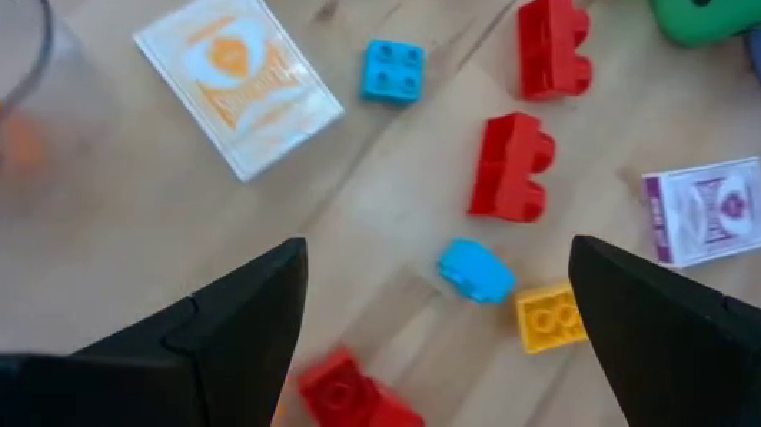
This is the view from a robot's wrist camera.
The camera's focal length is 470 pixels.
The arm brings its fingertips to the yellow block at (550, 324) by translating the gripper 8 centimetres to the right, 12 centimetres down and 13 centimetres forward.
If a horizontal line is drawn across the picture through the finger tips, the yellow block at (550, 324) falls below it.
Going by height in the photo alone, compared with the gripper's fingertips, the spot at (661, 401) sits lower.
